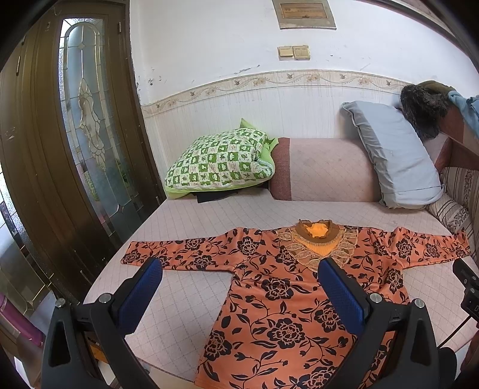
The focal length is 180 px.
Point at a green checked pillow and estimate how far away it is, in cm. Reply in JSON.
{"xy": [232, 159], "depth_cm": 68.8}
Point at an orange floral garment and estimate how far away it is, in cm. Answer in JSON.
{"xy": [278, 334], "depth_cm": 29.7}
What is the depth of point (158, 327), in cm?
33.7
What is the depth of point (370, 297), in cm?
6.2
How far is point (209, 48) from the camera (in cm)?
79.3
